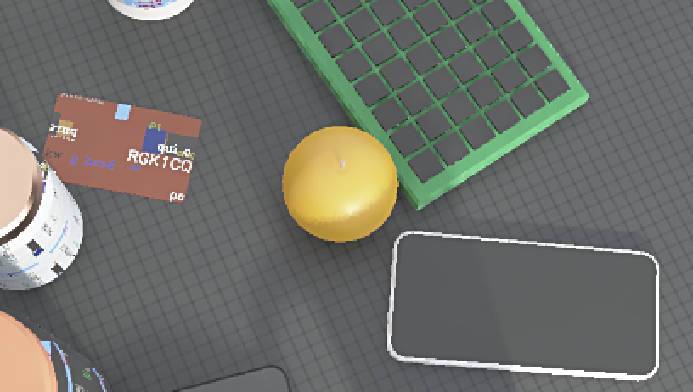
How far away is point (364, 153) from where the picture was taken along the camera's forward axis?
555 mm

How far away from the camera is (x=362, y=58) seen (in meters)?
0.617

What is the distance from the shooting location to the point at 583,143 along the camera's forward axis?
0.625 metres

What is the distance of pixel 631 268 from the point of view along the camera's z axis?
0.593 meters

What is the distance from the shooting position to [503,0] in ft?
2.075

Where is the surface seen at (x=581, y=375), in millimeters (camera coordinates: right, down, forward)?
(138, 105, 578)

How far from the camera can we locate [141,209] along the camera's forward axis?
1.972ft

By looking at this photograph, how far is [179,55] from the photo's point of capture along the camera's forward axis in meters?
0.631

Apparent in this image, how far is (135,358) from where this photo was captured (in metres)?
0.574

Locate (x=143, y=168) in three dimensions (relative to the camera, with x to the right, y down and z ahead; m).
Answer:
(-0.119, -0.016, 0.608)

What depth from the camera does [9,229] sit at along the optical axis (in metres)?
0.497
